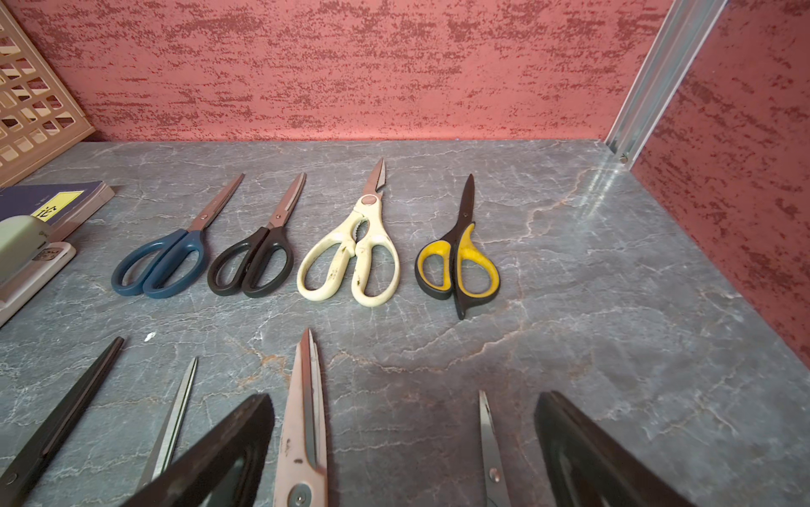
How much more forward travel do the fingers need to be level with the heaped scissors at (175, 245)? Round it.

About 18 cm, forward only.

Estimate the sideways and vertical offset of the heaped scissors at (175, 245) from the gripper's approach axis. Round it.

In the tool frame, pointing the fingers straight at the heaped scissors at (175, 245) calls for a shift of 21 cm to the left and 3 cm down.

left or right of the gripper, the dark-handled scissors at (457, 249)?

Going by the photo, right.

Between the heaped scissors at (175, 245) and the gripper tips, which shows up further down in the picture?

The gripper tips are further down in the picture.

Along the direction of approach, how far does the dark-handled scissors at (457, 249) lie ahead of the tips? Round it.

Roughly 16 cm.

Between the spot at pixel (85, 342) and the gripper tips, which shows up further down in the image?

The gripper tips are further down in the image.

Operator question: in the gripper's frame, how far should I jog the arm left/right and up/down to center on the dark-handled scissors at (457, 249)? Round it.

To center the dark-handled scissors at (457, 249) on the tool axis, the gripper moves 5 cm to the right and 2 cm down.

